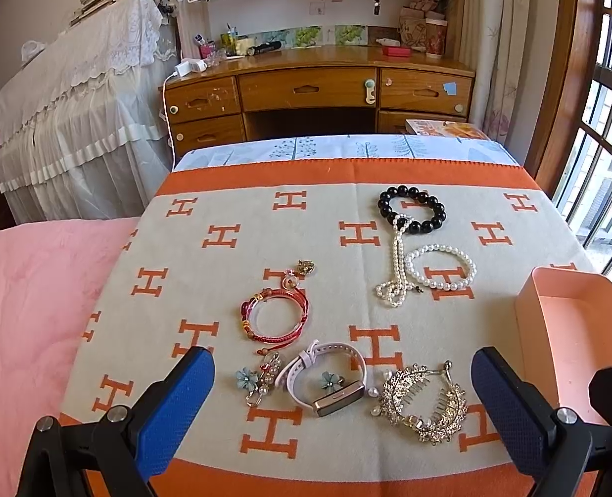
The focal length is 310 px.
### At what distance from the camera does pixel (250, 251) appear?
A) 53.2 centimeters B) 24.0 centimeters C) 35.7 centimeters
C

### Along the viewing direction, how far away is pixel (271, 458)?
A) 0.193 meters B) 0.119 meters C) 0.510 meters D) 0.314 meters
A

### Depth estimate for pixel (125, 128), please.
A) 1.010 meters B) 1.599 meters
A

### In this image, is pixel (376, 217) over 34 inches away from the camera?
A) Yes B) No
B

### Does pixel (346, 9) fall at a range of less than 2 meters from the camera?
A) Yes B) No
A

